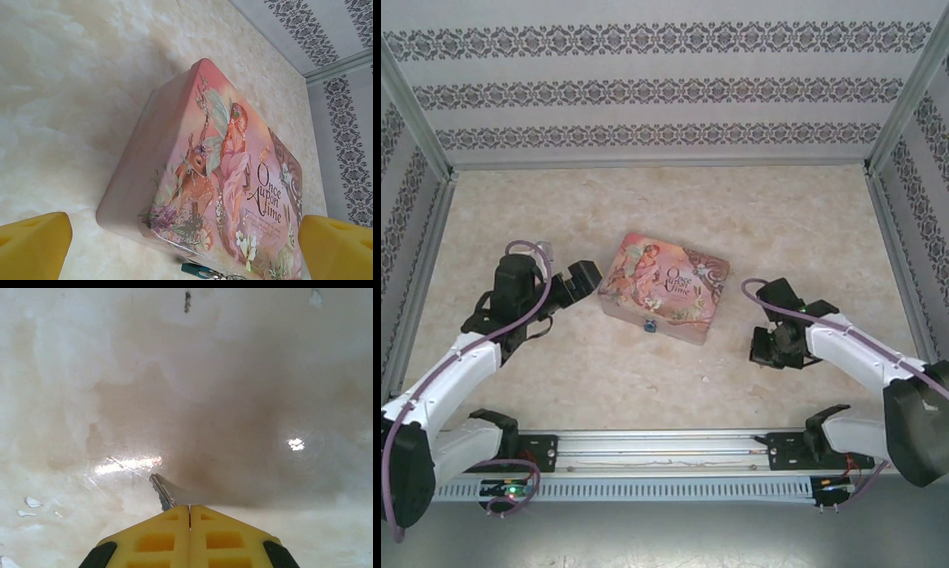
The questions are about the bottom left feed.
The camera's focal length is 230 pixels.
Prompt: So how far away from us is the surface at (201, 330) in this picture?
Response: around 7.8 centimeters

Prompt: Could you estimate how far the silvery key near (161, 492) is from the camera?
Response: around 10.2 centimeters

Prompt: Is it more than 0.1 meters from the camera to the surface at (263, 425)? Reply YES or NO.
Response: NO

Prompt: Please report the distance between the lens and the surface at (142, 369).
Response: around 8.5 centimeters

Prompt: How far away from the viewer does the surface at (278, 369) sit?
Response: around 7.8 centimeters

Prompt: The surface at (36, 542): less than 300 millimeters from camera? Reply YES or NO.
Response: YES

